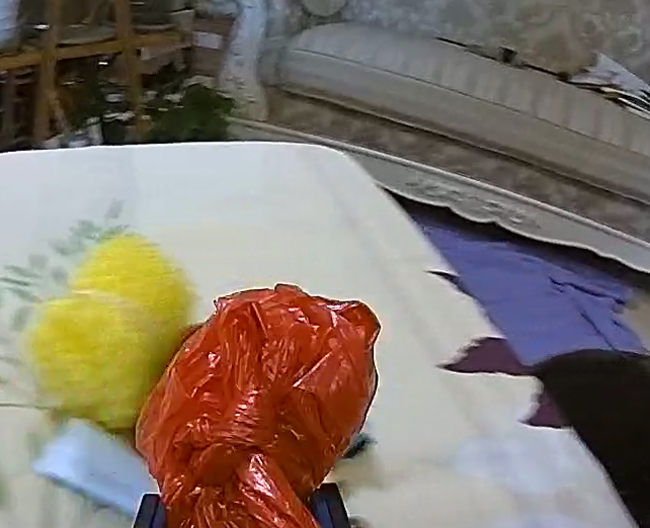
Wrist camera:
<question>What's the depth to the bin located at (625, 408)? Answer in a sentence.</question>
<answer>The depth of the bin located at (625, 408) is 0.43 m.</answer>
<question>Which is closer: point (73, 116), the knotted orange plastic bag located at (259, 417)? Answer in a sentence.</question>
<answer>Out of point (73, 116) and the knotted orange plastic bag located at (259, 417), closest to the camera is the knotted orange plastic bag located at (259, 417).</answer>
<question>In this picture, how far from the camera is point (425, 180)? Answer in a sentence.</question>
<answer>From the lens, point (425, 180) is about 1.75 m away.</answer>
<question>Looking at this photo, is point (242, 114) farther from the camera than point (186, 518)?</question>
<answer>Yes</answer>
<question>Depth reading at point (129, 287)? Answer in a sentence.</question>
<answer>The range from the camera to point (129, 287) is 0.21 m.</answer>
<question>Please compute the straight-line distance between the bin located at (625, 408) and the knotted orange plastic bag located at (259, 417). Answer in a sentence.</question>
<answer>Going straight from the bin located at (625, 408) to the knotted orange plastic bag located at (259, 417) covers 0.41 m.</answer>
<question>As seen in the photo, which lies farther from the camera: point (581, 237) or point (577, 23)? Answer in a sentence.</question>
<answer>Ranking point (581, 237) and point (577, 23) by depth, the farther comes out as point (577, 23).</answer>
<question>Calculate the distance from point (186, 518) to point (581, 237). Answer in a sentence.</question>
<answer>Measured point to point, point (186, 518) and point (581, 237) are 1.75 m apart.</answer>
